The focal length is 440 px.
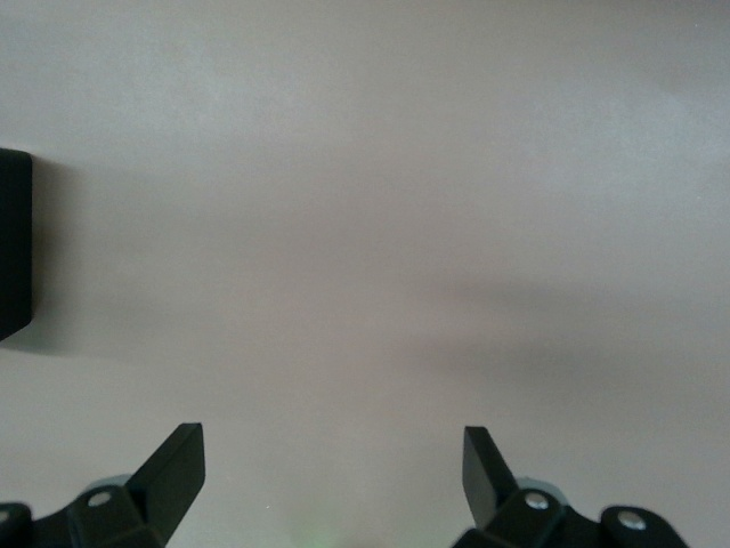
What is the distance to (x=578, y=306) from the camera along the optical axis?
0.56 metres

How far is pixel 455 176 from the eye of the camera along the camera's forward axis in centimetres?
52.6

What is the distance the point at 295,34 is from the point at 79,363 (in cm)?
49.7

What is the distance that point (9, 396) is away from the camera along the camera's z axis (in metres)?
0.59

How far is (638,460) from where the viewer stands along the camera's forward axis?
0.61m

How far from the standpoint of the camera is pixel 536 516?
9.9 cm

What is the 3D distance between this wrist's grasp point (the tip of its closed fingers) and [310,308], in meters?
0.40

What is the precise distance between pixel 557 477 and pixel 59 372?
0.69 metres

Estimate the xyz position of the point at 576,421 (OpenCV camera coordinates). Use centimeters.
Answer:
(28.4, 19.9, 59.7)

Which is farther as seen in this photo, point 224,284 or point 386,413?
point 386,413

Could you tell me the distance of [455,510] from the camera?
0.63 meters

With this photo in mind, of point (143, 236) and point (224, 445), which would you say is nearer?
point (143, 236)

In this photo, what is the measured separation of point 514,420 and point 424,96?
434 mm

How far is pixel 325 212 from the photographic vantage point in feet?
1.76

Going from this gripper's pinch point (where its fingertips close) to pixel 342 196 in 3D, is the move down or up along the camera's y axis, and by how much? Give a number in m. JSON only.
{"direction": "up", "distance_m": 0.154}

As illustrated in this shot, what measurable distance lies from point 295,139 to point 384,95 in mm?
115

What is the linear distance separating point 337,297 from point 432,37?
0.32 metres

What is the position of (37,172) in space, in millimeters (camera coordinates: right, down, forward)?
(-397, -123, 524)

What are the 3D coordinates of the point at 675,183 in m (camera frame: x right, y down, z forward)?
(0.371, -0.112, 0.527)

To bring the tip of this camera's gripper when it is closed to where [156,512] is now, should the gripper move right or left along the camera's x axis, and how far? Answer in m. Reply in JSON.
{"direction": "left", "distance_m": 0.048}

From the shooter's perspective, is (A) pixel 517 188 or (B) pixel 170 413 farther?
(B) pixel 170 413

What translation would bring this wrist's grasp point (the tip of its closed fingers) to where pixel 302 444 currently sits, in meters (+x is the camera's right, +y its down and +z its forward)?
(-0.079, 0.172, 0.441)

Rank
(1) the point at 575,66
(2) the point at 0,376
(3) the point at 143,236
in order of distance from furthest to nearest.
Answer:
(2) the point at 0,376, (3) the point at 143,236, (1) the point at 575,66

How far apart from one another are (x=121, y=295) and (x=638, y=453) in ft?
2.38

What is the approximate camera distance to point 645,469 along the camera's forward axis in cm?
61.3

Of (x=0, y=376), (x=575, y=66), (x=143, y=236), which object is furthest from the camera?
(x=0, y=376)

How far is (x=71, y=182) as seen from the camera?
0.53 meters
